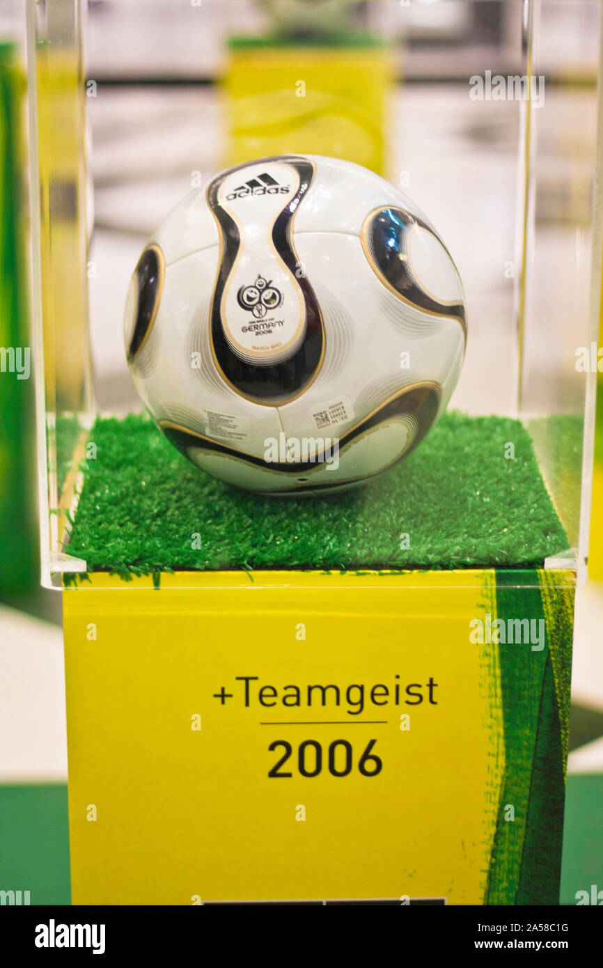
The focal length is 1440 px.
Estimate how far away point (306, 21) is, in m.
1.149
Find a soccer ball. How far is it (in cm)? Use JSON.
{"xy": [296, 326], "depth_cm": 90.1}
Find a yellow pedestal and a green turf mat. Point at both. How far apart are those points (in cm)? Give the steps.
Yellow pedestal: pixel (315, 737), depth: about 92.1 cm
Green turf mat: pixel (319, 531), depth: about 96.5 cm
Difference in the image plane: about 13.0 cm
Depth difference = 96.5 - 92.1 = 4.4 cm
Distance = sqrt(difference in the image plane^2 + depth difference^2) = sqrt(13.0^2 + 4.4^2) = 13.7 cm
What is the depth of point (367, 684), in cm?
91.8
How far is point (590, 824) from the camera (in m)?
1.010
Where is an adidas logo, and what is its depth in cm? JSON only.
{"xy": [258, 188], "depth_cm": 93.2}
